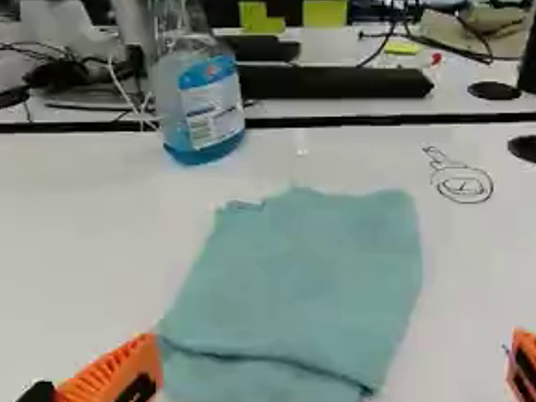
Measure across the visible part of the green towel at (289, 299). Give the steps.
Actual size ≈ 18.3 cm
Endpoints: (186, 282), (407, 320)
Size in pixels = √((407 - 186)² + (320 - 282)²) = 224 px
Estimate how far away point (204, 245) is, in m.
0.419
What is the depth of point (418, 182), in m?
0.528
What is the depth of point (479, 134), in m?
0.641
